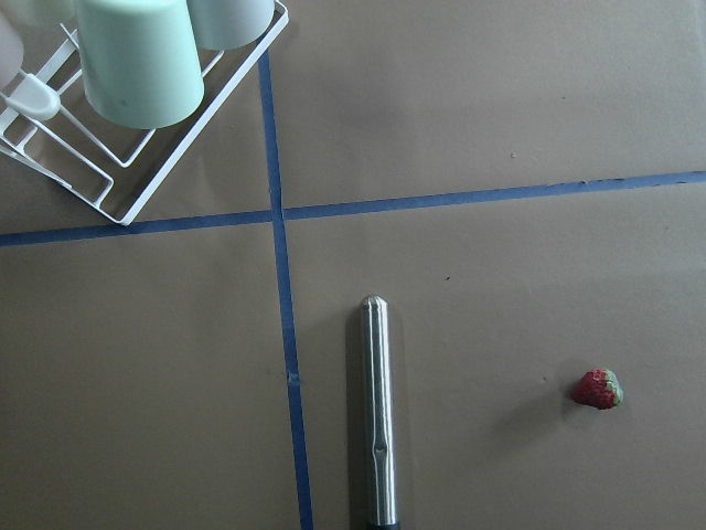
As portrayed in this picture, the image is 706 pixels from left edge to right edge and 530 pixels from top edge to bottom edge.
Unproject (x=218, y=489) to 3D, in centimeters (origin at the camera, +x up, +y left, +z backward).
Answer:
(-17.2, 10.4, -39.7)

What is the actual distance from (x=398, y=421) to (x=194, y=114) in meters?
0.300

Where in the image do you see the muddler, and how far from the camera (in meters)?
(377, 414), 0.392 meters

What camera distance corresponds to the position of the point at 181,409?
0.402m

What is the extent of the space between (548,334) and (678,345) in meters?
0.113

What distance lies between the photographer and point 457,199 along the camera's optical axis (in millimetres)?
434

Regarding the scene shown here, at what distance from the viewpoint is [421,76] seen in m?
0.442

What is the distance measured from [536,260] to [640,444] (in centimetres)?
17.3

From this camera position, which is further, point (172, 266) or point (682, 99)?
point (682, 99)

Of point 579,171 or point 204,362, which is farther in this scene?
point 579,171

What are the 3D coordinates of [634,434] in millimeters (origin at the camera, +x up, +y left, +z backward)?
(-137, -232, -422)

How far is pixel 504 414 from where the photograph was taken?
1.368 feet

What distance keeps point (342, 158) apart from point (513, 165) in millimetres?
146

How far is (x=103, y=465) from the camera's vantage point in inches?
15.49

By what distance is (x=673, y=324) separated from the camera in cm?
43.4

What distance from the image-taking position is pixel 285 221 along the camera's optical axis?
422 mm

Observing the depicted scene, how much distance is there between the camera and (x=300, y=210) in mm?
424

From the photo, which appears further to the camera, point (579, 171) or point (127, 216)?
point (579, 171)
